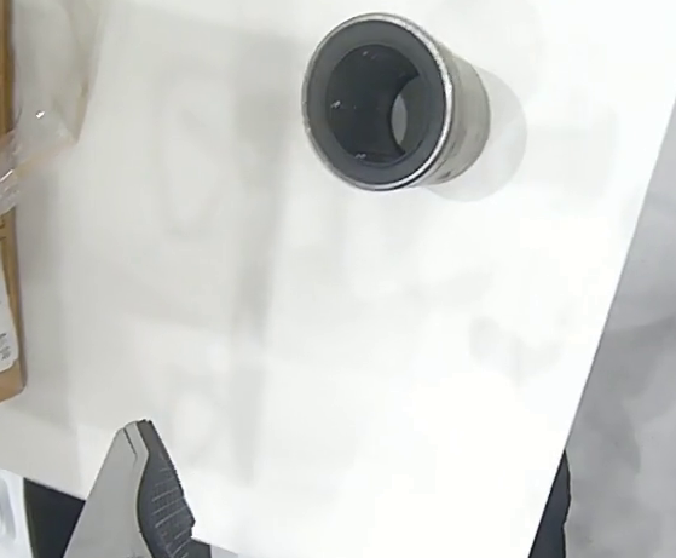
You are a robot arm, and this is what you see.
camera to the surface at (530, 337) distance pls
25.6 cm.
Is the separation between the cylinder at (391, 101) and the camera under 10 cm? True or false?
False.
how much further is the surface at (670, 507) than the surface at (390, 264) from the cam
52.2 cm.
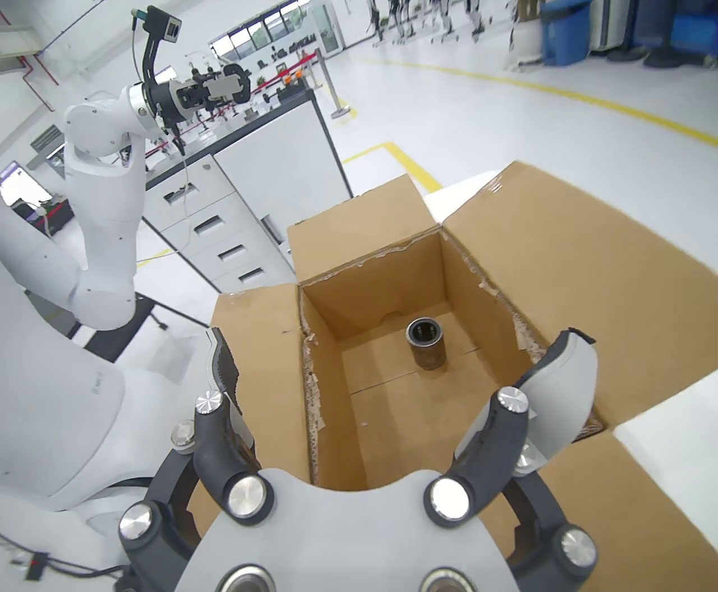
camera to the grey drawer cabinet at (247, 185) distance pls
94.4 cm.
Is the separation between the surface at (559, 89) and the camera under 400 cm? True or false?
True.
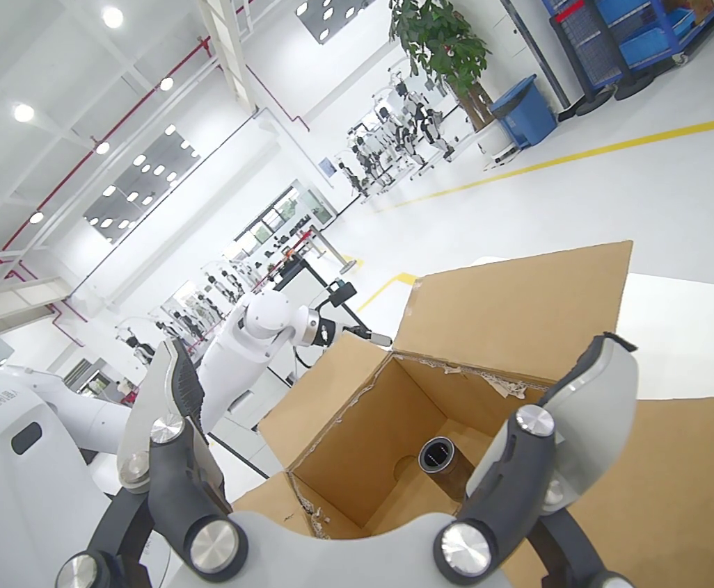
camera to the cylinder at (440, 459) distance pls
43.7 cm.
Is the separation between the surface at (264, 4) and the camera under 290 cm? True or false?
False.
